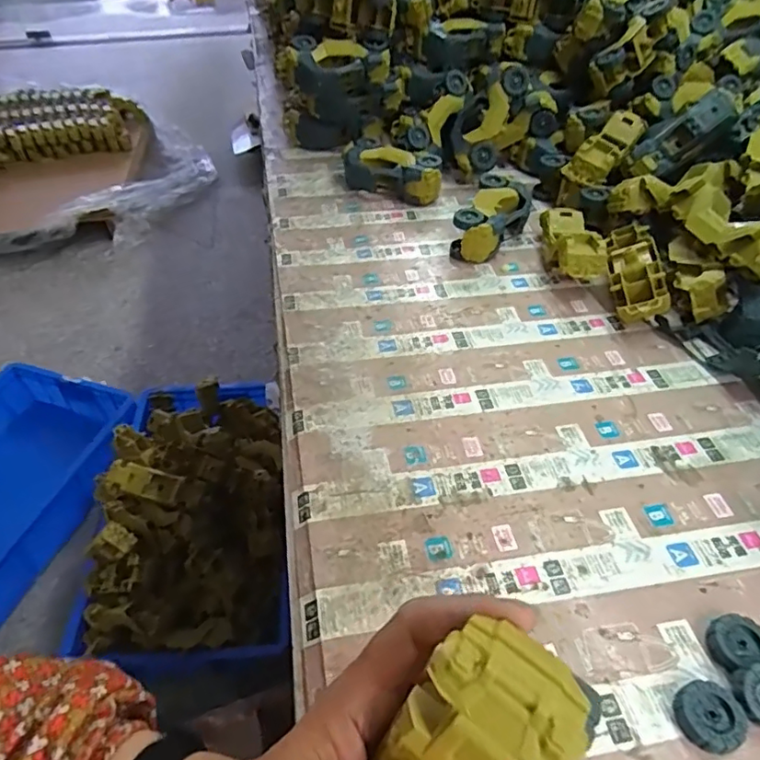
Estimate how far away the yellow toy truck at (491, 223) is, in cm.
74.2
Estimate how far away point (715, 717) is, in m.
0.34
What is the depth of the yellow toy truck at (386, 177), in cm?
84.0
